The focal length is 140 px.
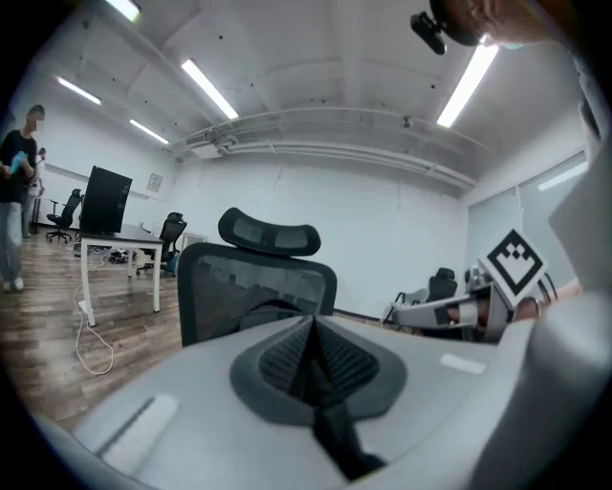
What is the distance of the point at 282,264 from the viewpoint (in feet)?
1.661

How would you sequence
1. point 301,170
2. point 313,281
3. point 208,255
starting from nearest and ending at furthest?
point 208,255 < point 313,281 < point 301,170

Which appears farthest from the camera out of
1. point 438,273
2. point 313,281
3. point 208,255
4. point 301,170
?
point 301,170

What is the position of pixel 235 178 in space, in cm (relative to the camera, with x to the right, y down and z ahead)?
(-186.2, -164.0, 322.3)

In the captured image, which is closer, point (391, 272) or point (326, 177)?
point (391, 272)

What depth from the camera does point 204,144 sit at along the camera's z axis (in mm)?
2726

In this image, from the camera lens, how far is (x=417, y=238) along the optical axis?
7.445 ft

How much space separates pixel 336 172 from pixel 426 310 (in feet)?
9.903

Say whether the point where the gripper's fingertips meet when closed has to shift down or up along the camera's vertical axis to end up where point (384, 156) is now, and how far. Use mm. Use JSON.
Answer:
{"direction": "up", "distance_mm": 1527}

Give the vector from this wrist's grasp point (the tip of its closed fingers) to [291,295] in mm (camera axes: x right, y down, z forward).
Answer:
(-73, 127, 374)

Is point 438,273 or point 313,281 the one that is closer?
point 313,281

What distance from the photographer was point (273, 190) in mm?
2952

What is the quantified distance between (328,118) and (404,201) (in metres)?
2.189

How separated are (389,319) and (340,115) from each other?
12.932ft

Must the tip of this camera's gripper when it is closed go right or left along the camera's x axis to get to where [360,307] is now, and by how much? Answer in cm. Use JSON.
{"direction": "right", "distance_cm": 90.9}

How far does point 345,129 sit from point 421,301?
3.506 m

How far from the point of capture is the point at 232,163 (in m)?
3.326

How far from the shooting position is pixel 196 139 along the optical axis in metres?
2.583

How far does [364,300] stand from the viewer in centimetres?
237.8

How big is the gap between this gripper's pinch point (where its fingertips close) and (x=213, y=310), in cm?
38.7

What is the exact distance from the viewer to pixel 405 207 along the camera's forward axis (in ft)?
7.782

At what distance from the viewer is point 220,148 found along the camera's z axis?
2.845m

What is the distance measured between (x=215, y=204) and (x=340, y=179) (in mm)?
3090

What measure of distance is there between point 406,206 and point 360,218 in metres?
0.953

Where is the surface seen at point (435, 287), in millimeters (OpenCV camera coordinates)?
(2219, 779, 2011)

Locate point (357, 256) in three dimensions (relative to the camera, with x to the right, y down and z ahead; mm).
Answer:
(839, 221, 2476)

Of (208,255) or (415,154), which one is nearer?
(208,255)
